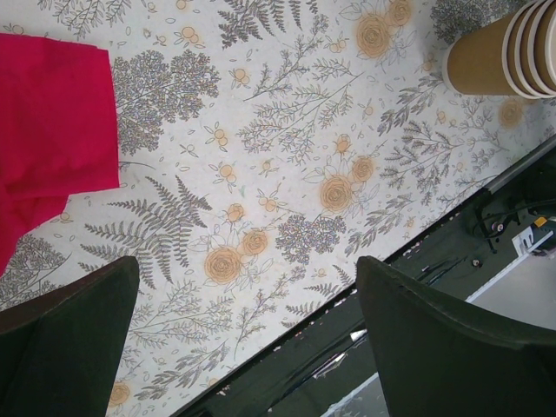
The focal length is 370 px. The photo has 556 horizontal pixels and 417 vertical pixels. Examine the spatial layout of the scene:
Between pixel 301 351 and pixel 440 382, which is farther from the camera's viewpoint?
pixel 301 351

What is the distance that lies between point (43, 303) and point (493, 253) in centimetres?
55.2

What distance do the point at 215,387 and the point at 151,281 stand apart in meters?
0.154

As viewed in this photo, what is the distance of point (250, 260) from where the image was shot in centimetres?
40.2

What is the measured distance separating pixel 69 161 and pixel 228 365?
27.2 centimetres

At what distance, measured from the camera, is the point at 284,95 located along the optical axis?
382 millimetres

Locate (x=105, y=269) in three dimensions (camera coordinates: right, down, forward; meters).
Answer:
(-0.059, 0.021, 0.123)

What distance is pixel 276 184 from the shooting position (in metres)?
0.397

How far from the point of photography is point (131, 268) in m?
0.137

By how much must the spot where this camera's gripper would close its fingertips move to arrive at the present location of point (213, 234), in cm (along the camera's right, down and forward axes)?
(-5.5, 0.6, 23.3)

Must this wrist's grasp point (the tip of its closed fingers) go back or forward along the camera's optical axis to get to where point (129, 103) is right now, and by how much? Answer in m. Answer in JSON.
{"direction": "forward", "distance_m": 0.184}

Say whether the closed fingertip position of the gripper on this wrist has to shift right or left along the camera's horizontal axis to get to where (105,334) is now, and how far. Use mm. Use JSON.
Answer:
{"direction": "left", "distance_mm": 41}

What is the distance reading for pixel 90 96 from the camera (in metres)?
0.309

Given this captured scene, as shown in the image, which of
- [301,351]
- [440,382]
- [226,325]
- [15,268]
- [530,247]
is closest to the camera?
[440,382]

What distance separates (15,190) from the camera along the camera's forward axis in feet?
0.982

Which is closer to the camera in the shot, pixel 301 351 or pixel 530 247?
pixel 301 351

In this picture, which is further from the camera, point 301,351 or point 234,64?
point 301,351

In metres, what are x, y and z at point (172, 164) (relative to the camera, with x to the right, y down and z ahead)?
(-0.102, -0.042, 0.355)

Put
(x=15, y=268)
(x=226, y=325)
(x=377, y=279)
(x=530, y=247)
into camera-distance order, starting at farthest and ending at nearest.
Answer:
(x=530, y=247) > (x=226, y=325) > (x=15, y=268) > (x=377, y=279)

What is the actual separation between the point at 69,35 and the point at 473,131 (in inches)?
17.87

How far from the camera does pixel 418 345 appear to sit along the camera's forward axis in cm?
9.7

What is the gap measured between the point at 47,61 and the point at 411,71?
0.366m

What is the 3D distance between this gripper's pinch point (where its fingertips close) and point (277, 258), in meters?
0.267

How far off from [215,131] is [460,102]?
0.301 meters

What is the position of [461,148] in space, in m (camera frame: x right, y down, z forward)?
(0.226, -0.074, 0.474)

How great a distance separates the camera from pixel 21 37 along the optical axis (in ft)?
0.937

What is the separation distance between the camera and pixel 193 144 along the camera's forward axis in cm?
35.9
